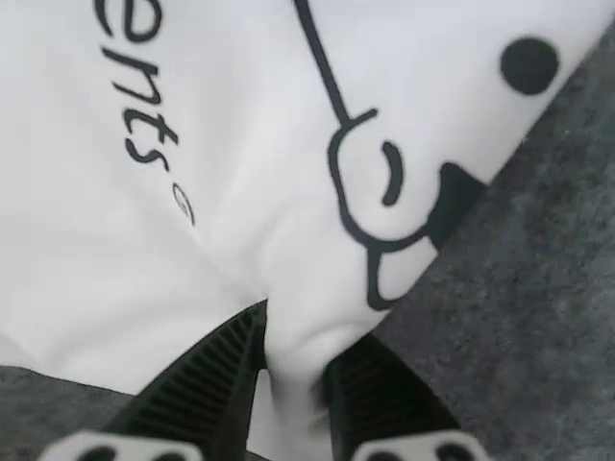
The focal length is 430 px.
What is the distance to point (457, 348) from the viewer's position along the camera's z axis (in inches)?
6.88

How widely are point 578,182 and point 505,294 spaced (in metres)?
0.047

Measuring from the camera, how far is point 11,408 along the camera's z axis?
6.90 inches

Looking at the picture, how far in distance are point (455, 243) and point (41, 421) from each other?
0.181 m

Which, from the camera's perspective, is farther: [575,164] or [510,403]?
[510,403]

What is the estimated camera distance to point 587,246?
0.157 metres

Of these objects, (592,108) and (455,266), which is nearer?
(592,108)

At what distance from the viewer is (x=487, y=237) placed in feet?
0.503

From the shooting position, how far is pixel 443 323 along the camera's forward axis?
16.9cm

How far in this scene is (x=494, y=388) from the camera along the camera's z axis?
18.5cm

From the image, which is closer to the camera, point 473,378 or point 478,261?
point 478,261

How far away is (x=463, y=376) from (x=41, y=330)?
0.592ft

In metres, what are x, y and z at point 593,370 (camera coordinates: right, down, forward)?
(0.118, 0.059, 0.184)

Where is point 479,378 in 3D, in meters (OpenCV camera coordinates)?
(0.069, 0.062, 0.183)

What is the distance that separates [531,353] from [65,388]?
18.8cm

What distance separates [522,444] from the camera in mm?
202

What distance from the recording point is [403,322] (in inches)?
6.29
